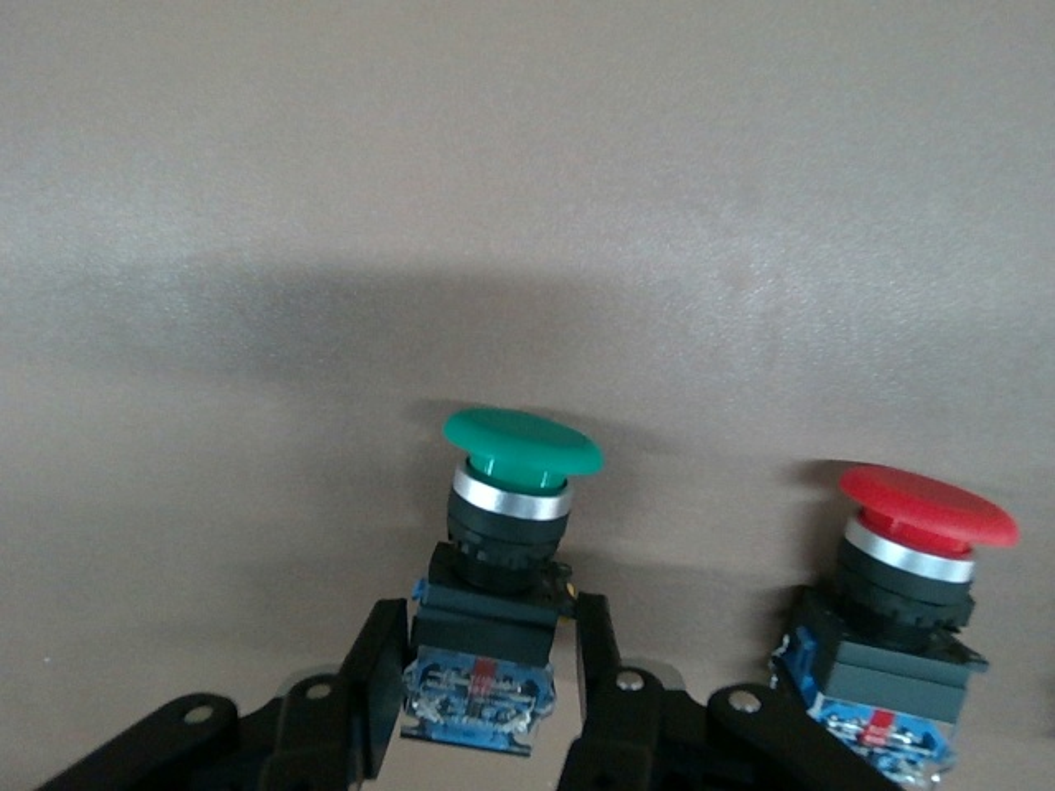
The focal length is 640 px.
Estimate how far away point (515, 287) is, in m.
0.17
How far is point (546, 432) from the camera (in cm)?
15.9
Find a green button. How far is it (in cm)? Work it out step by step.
Position in the image: (521, 452)
Edge pixels: (448, 440), (602, 464)
Size in pixels = √((602 − 448)² + (464 − 440)²) = 156 px
True size ≈ 3.7 cm
Distance = focal length × true size / size in pixels = 640 × 3.7 / 156 = 15.2 cm
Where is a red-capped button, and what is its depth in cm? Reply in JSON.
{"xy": [925, 514], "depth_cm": 14.6}
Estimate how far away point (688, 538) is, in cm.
17.6
